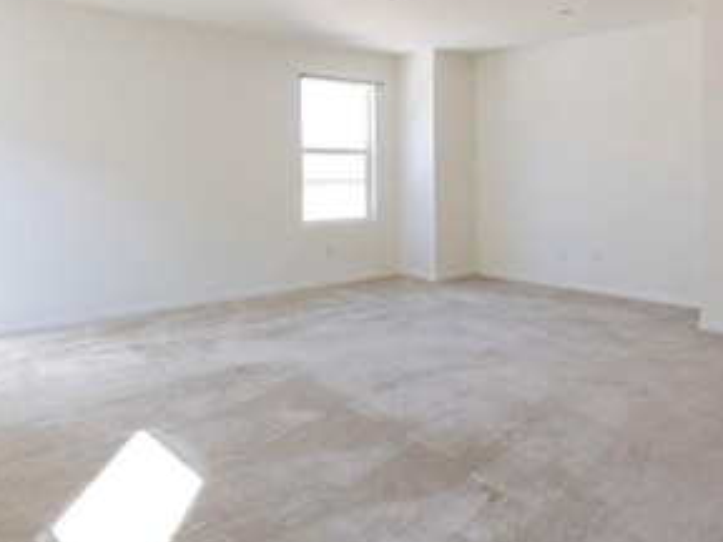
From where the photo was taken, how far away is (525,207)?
637 centimetres

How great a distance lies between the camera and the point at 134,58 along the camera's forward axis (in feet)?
17.5

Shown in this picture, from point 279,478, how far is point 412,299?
10.7ft

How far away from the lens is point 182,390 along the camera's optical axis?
3.71 meters

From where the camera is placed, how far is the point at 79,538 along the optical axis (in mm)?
2395

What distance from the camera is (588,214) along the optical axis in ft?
18.8

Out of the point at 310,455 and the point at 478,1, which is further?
the point at 478,1

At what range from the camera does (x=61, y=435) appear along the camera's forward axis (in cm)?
323

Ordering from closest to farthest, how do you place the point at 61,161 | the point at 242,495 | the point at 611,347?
the point at 242,495 < the point at 611,347 < the point at 61,161

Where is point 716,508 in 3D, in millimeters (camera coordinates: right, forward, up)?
(1268, 2127, -823)

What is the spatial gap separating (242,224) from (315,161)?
1.04 meters

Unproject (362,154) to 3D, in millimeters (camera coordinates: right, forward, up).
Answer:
(73, 6891, 1365)

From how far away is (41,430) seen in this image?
10.8 ft

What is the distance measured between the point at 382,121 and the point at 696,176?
345 cm

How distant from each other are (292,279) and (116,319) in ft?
5.38

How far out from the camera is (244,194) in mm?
6081

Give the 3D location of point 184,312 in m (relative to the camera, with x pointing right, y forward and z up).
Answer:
(-1.41, 5.65, -0.28)

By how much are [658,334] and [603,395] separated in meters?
1.33

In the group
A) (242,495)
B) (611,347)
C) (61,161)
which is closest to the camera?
(242,495)

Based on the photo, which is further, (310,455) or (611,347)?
(611,347)

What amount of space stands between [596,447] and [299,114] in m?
4.64

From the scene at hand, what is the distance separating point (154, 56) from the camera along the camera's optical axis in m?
5.41

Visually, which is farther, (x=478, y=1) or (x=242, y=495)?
(x=478, y=1)
